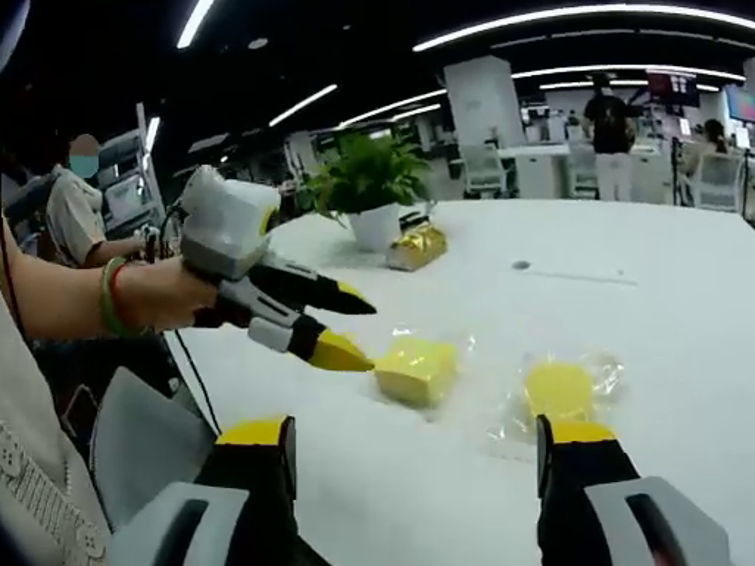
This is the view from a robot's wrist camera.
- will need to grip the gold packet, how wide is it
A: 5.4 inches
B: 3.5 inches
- B
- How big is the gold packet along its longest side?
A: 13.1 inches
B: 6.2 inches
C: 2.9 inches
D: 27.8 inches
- B
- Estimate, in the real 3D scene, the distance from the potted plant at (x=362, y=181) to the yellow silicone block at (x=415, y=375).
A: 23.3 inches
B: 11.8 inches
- A
